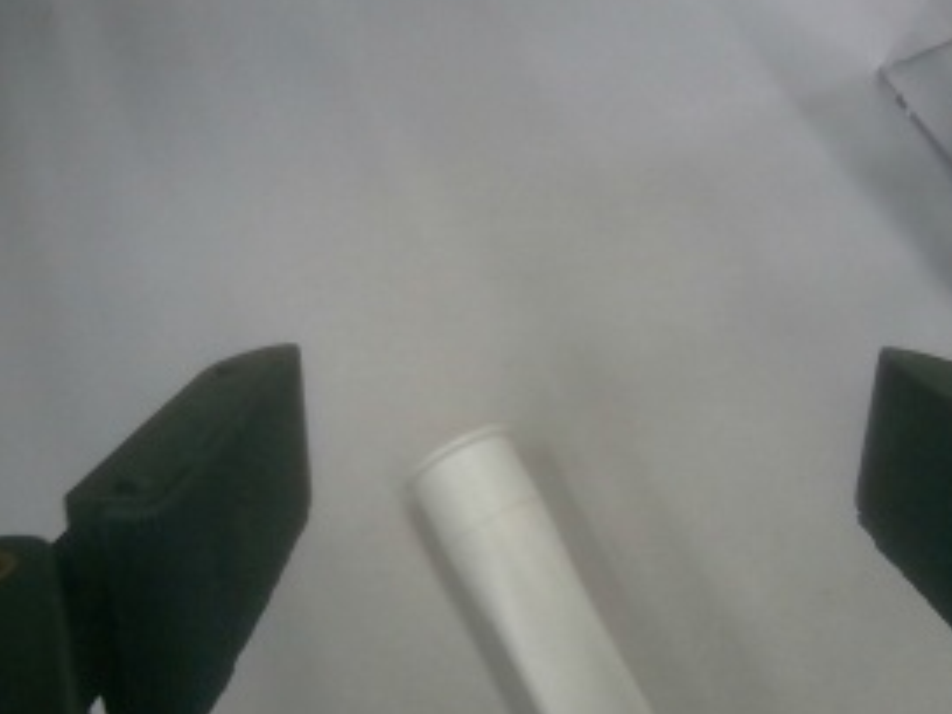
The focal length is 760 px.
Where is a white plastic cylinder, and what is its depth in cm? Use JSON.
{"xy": [537, 589], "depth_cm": 15.2}
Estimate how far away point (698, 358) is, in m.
0.19
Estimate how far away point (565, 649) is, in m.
0.15
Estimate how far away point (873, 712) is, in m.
0.16
